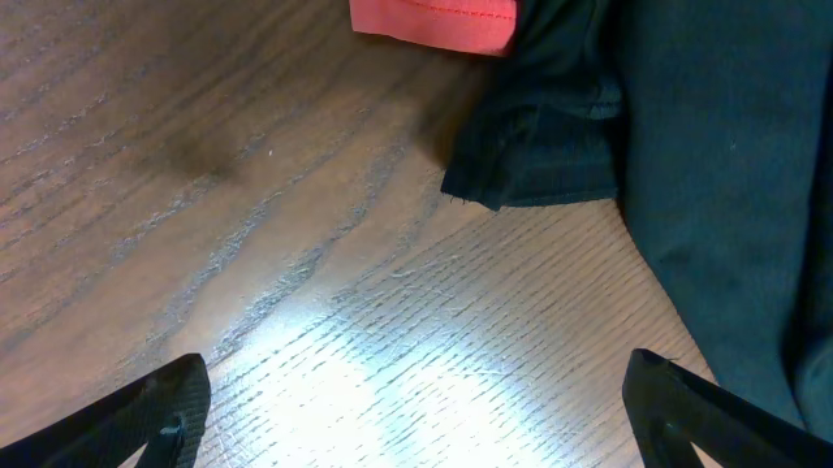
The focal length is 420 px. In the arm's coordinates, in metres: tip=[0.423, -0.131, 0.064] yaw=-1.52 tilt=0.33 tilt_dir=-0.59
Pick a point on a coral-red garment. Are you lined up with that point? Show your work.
Coral-red garment: at (458, 25)
Where the gripper would land: (375, 288)
Offset right in the picture ≈ 0.026 m
Offset up in the picture ≈ 0.096 m
Picture right, in the arm's axes = (cos(yaw), sin(yaw)) = (cos(-1.52), sin(-1.52)) = (0.051, -0.999)
Picture up, in the arm's axes = (-sin(yaw), cos(yaw)) = (0.999, 0.051)
Move = offset right × picture right + offset up × picture up = 0.026 × (0.051, -0.999) + 0.096 × (0.999, 0.051) = (0.097, -0.021) m
New position = tip + move = (0.423, -0.131) + (0.097, -0.021) = (0.520, -0.152) m
Length of the move = √(0.097² + (-0.021)²) = 0.099 m
Lined up (within 0.02 m)? 0.099 ≥ 0.02, so no
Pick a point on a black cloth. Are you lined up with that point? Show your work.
Black cloth: at (721, 60)
Where the gripper would land: (375, 288)
Offset right in the picture ≈ 0.116 m
Offset up in the picture ≈ 0.086 m
Picture right, in the arm's axes = (cos(yaw), sin(yaw)) = (cos(-1.52), sin(-1.52)) = (0.051, -0.999)
Picture up, in the arm's axes = (-sin(yaw), cos(yaw)) = (0.999, 0.051)
Move = offset right × picture right + offset up × picture up = 0.116 × (0.051, -0.999) + 0.086 × (0.999, 0.051) = (0.092, -0.111) m
New position = tip + move = (0.423, -0.131) + (0.092, -0.111) = (0.515, -0.242) m
Length of the move = √(0.092² + (-0.111)²) = 0.144 m
Lined up (within 0.02 m)? 0.144 ≥ 0.02, so no
